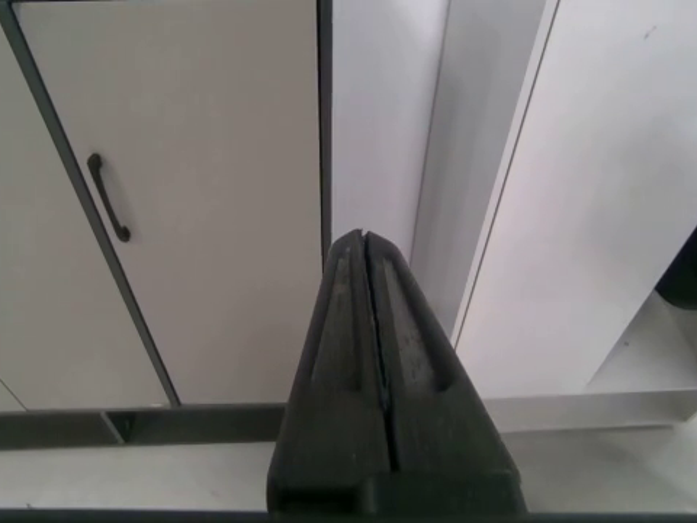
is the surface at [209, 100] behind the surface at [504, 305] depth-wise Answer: No
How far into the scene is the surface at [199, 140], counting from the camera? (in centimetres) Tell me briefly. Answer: Close to 40.0 centimeters.
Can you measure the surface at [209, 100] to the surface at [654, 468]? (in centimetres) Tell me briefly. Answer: About 85.4 centimeters.
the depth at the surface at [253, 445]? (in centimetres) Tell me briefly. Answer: Its depth is about 75.7 centimeters.
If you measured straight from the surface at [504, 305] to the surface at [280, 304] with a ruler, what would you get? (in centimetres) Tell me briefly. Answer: 26.7 centimeters or so.
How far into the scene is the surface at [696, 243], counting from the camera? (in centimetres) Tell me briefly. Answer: Roughly 66.2 centimeters.
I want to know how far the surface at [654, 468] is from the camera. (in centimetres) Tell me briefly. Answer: Maybe 77.0 centimeters.
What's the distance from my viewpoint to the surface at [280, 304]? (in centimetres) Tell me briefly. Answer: It's roughly 54.3 centimeters from the lens.
